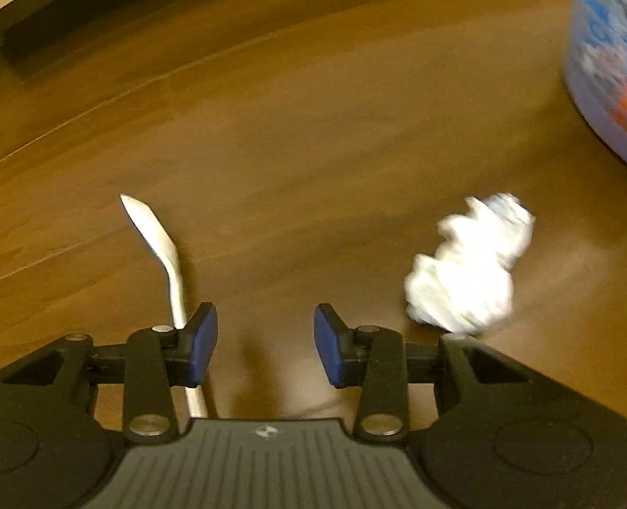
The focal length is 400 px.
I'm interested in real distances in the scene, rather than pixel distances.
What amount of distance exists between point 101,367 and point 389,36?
30.0 centimetres

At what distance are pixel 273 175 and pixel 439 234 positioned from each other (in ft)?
0.33

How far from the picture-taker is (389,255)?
199 mm

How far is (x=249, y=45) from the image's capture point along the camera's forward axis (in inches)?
11.46

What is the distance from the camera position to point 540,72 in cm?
24.4

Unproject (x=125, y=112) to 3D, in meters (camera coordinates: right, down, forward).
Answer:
(-0.150, -0.113, 0.275)

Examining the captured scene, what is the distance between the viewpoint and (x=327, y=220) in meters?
0.21

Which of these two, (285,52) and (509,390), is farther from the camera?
(285,52)

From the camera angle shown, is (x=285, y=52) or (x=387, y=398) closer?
(x=387, y=398)

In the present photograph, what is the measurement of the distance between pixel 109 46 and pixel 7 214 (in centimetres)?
21.0

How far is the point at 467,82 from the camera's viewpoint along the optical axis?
0.804 ft

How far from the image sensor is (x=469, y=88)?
0.24m

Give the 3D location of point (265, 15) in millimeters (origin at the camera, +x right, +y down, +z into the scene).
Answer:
(-40, -217, 310)

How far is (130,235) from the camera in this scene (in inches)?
8.77

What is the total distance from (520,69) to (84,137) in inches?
13.81

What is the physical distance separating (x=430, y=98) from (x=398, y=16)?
0.11 m

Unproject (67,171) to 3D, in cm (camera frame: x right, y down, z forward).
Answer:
(-19.0, -6.2, 25.7)

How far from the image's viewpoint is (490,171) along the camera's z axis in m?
0.21

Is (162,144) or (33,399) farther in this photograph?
(162,144)

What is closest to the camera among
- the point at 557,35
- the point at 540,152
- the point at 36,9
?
the point at 540,152

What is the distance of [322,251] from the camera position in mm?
204

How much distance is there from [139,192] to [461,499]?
245 millimetres

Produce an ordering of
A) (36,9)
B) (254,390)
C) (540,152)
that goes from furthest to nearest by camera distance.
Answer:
(36,9)
(540,152)
(254,390)
